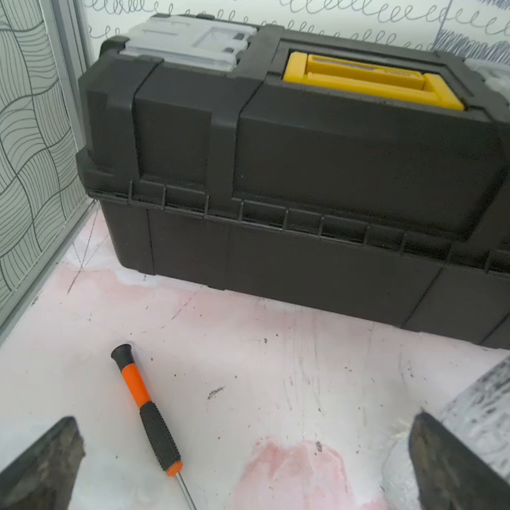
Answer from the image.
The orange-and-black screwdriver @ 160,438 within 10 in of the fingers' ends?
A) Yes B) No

A

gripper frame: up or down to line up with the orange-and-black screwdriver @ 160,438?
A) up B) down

B

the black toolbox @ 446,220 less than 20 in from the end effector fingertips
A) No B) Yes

B

